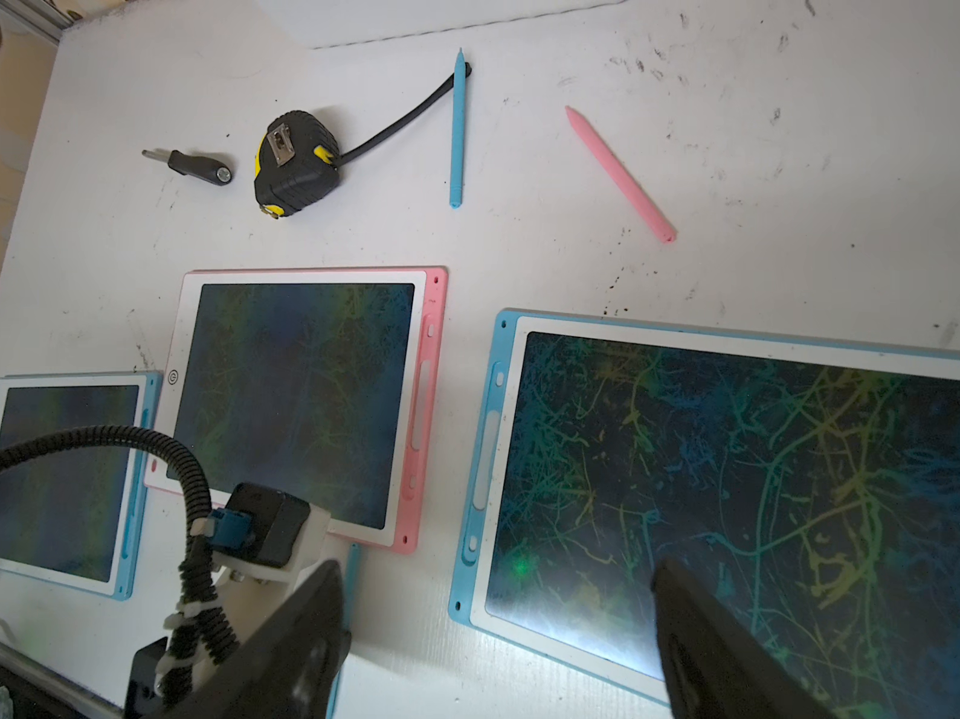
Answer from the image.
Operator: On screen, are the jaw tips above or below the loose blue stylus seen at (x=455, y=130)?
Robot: below
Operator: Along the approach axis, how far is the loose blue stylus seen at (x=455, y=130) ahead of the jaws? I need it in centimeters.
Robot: roughly 28.3 cm
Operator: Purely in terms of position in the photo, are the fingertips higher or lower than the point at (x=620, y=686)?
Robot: higher
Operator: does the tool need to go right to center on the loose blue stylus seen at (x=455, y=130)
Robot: no
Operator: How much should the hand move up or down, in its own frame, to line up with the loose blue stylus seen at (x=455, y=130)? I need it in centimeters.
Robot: 9.4 cm up
